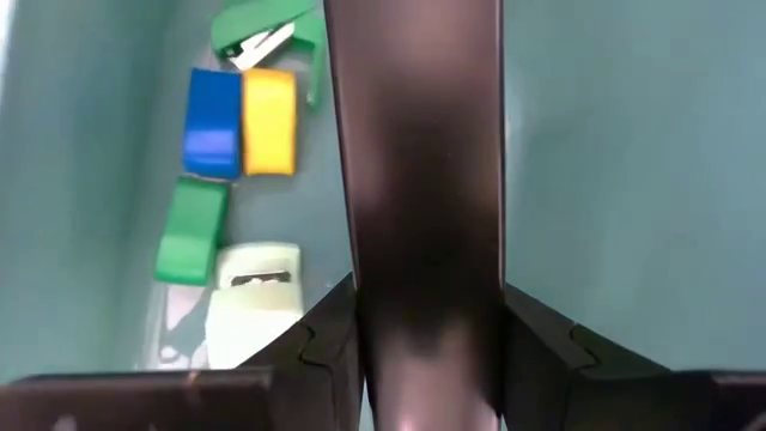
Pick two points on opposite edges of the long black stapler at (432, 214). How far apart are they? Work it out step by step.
Real span ≈ 2.9 cm
Opposite edges: (348, 216), (503, 213)
Span in pixels = √((503 − 348)² + (216 − 213)²) = 155 px
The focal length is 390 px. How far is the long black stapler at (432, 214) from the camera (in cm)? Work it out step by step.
Depth = focal length × real span / span in pixels = 390 × 2.9 / 155 = 7.3 cm
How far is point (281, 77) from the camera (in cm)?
15.1
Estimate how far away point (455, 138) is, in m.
0.069
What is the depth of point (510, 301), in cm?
8.6
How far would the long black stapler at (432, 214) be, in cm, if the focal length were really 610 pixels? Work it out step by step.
Depth = focal length × real span / span in pixels = 610 × 2.9 / 155 = 11.4 cm
